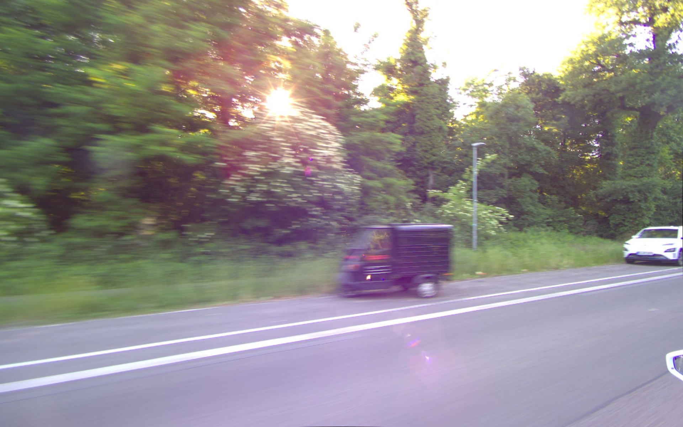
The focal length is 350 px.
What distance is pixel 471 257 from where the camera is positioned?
1176 cm

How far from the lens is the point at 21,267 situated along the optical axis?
29.1 ft

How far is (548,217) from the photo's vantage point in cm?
2480

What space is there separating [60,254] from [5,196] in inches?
74.4

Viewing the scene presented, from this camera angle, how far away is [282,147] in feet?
33.9

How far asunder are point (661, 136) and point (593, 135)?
7.27 meters

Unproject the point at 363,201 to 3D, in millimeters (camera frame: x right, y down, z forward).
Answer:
(1068, -793, 19362)

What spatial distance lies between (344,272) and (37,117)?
11.7 m

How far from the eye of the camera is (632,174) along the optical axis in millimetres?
26490

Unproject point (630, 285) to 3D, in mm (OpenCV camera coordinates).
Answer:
(7127, 1659, 8706)

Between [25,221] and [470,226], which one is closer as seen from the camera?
[25,221]

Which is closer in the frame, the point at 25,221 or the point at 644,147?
the point at 25,221

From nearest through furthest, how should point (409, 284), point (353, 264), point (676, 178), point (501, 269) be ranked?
point (353, 264)
point (409, 284)
point (501, 269)
point (676, 178)

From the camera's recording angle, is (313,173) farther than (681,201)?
No

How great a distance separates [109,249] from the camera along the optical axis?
33.6ft

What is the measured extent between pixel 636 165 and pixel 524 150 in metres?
8.73

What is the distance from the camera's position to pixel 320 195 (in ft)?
42.6

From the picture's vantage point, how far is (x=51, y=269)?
883cm

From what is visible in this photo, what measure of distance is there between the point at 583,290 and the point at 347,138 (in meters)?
10.6

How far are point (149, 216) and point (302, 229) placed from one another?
5.91 metres

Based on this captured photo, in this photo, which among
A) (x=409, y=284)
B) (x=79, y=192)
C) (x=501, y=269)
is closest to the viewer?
(x=409, y=284)

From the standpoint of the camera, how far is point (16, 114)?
11.0 m

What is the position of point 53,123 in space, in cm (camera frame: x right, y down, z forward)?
(-918, -280, 1107)
